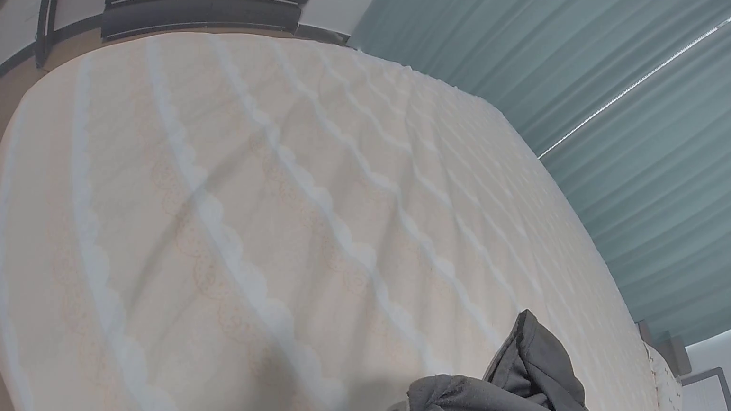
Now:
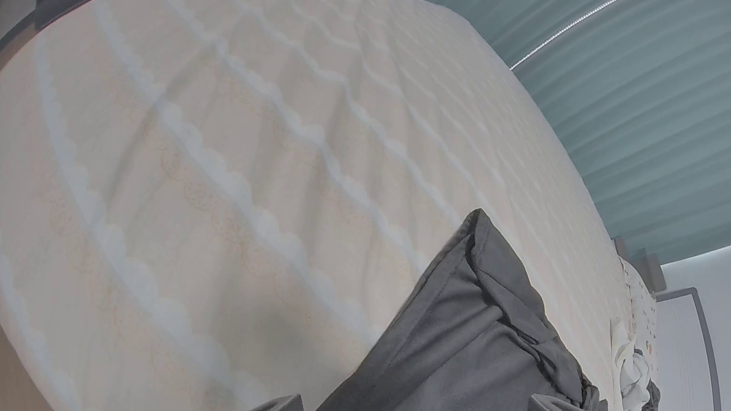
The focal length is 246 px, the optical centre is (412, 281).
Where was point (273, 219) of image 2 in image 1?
[316, 359]
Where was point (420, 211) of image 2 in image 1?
[465, 339]
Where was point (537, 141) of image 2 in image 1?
[568, 235]
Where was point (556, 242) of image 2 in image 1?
[588, 346]
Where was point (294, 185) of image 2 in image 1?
[340, 317]
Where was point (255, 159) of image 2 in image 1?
[300, 283]
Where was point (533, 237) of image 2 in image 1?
[568, 347]
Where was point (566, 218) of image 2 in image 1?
[596, 316]
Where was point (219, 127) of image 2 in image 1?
[262, 237]
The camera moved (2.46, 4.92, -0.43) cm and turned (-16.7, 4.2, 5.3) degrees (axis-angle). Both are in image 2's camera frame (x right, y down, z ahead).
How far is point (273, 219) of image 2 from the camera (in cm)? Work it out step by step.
Same point in image 1: (316, 359)
Lens distortion: too large to triangulate
Estimated depth ≈ 13.8 cm
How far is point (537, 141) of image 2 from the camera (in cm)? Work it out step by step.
Same point in image 1: (568, 235)
Lens distortion: too large to triangulate
Estimated depth ≈ 61.5 cm
